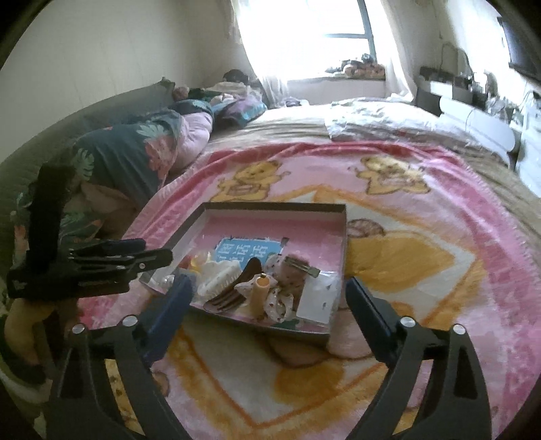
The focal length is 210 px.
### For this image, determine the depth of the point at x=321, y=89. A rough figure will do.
The camera is 221 cm from the point at x=321, y=89.

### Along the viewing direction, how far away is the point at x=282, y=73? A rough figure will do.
Approximately 213 cm.

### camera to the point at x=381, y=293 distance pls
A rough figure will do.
It's roughly 23 cm from the lens.

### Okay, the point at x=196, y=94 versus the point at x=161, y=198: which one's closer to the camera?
The point at x=161, y=198 is the nearer one.

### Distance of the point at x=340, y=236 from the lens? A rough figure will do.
The depth is 32 cm.

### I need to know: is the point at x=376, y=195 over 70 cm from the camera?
no

